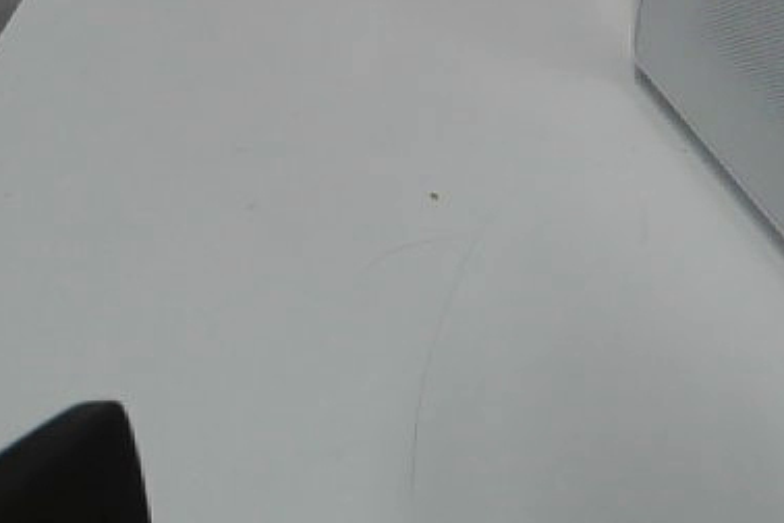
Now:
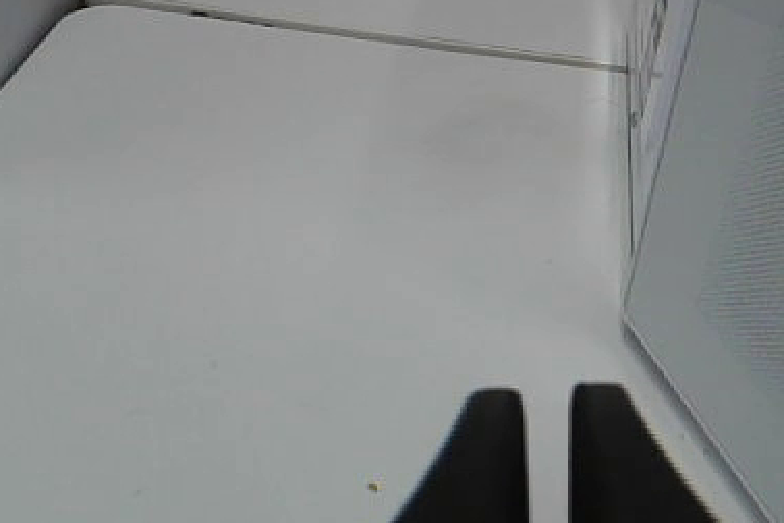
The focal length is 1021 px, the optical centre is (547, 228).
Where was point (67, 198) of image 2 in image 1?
out of view
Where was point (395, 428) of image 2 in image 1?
[448, 158]
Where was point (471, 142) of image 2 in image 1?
out of view
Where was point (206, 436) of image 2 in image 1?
[298, 170]
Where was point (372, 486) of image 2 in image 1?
[433, 195]
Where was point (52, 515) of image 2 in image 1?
[189, 229]
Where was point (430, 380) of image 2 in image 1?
[474, 121]
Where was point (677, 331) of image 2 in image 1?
[676, 64]
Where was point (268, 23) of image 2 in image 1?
out of view
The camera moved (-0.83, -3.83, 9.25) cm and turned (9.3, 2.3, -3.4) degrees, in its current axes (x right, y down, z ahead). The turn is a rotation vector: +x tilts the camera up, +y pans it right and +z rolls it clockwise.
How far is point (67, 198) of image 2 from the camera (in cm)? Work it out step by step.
Same point in image 1: out of view, so can't triangulate
Depth by eye ≈ 51.4 cm
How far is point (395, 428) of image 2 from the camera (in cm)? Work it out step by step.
Same point in image 1: (448, 158)
Lens distortion: small
Corrected for the turn = (448, 158) rotated by (-9.3, -2.3, 3.4) degrees = (406, 317)
Shift in y = 317 - 428 = -111 px
Pixels from centre = 317 - 228 = 89 px
Depth = (focal length × move down - pixels from centre × move ahead) / shift = (1021 × (-3.83) - 89 × 9.25) / (-111) = (-3910.43 - 823.25) / (-111) = -4733.68 / (-111) = 42.6 cm
